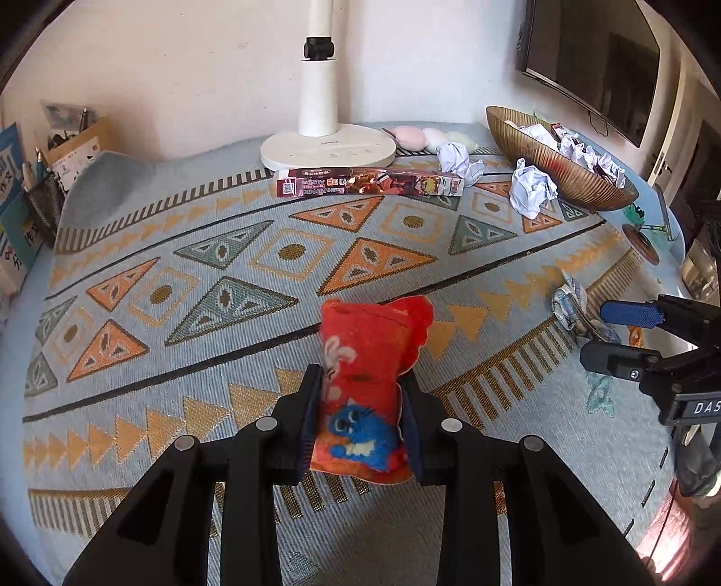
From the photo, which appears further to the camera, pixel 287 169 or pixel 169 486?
pixel 287 169

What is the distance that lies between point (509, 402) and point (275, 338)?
13.2 centimetres

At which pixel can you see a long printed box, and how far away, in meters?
[370, 182], 0.230 meters

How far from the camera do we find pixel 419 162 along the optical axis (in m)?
0.294

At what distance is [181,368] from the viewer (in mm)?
128

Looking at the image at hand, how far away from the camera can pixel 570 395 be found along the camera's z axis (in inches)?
4.96

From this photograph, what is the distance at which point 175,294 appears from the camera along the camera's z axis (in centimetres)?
15.8

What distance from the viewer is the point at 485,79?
0.356 meters

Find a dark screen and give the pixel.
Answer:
(586, 59)

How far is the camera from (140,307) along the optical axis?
14.9 cm

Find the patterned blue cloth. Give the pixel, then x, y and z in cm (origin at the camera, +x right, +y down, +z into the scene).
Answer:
(180, 280), at (-12.5, -1.5, 16.6)

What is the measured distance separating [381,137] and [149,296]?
29.9 centimetres

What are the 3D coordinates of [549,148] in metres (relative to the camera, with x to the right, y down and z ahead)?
(0.209, -0.167, 0.214)

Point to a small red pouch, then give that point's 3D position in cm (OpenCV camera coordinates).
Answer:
[367,392], at (0.4, 3.4, 9.9)

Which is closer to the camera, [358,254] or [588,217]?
[358,254]

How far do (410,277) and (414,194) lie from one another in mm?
105

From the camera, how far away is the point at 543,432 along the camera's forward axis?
0.113 m

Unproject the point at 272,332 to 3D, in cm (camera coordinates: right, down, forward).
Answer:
(-4.7, 1.7, 14.6)

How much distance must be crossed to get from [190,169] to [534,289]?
390 millimetres

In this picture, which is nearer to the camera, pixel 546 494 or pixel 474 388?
pixel 546 494

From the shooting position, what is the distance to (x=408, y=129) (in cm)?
30.0
